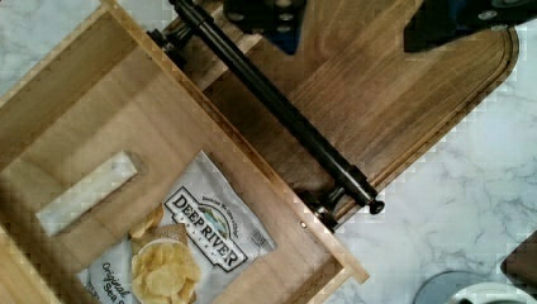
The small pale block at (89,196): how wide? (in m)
About 0.029 meters across.
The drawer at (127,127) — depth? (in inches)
Roughly 17.8 inches.
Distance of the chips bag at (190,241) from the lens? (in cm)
That's 39.8 centimeters.
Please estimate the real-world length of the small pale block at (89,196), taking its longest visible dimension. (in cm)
Around 11.1 centimeters, longest side.
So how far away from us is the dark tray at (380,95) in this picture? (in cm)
Roughly 44.7 centimeters from the viewpoint.
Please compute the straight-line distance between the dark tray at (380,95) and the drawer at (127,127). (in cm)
Straight line: 29.3 centimeters.
